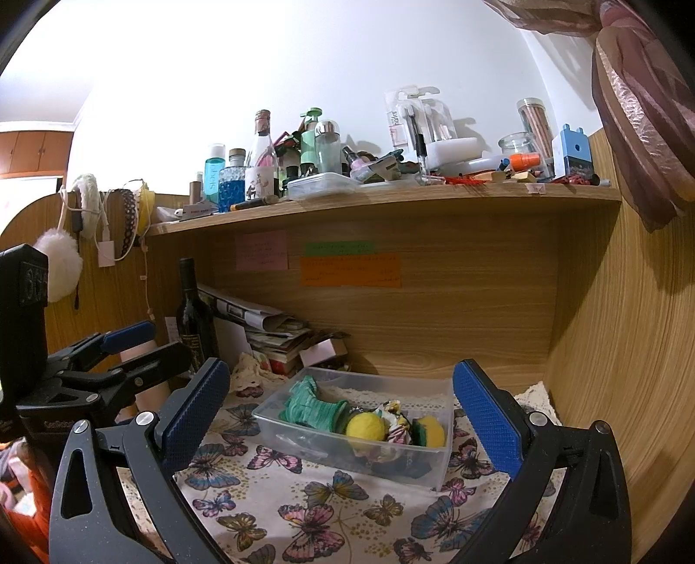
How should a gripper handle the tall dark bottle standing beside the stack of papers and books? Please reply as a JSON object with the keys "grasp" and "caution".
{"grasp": "Close the jaws around the body of the bottle and keep it upright.", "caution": "Move slowly, as it may be made of glass and could tip over."}
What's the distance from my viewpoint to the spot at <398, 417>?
about 31.1 cm
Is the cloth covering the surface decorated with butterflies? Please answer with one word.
Yes
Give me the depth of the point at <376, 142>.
about 47.7 cm
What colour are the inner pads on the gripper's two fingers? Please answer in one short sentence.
The inner pads are blue.
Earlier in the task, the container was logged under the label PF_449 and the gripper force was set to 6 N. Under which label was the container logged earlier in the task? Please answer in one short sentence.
The container was logged under the label PF_449.
